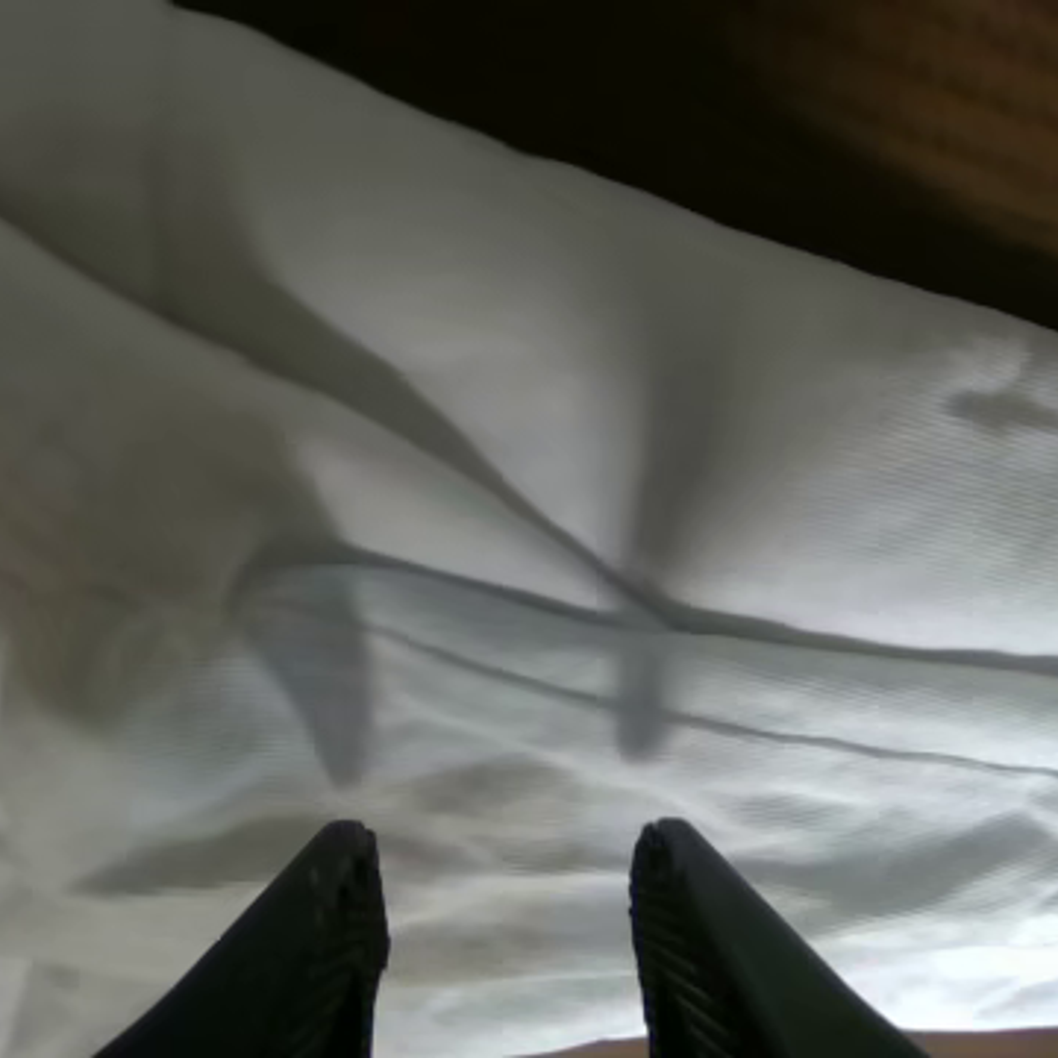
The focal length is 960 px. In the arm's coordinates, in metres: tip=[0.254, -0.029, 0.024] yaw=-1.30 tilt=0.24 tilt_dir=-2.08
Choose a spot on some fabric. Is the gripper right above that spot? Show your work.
Fabric: pixel (315, 474)
Spot straight below the gripper: (480, 759)
Error right in the image ≈ -0.014 m
Error up in the image ≈ 0.035 m
Image right, in the arm's axes = (cos(yaw), sin(yaw)) = (cos(-1.30), sin(-1.30)) = (0.267, -0.964)
Image up, in the arm's axes = (-sin(yaw), cos(yaw)) = (0.964, 0.267)
Move = error right × image right + error up × image up = -0.014 × (0.267, -0.964) + 0.035 × (0.964, 0.267) = (0.030, 0.023) m
New position = tip + move = (0.254, -0.029) + (0.030, 0.023) = (0.284, -0.006) m
Length of the move = √(0.030² + 0.023²) = 0.038 m
Lined up (within 0.02 m)? 0.038 ≥ 0.02, so no
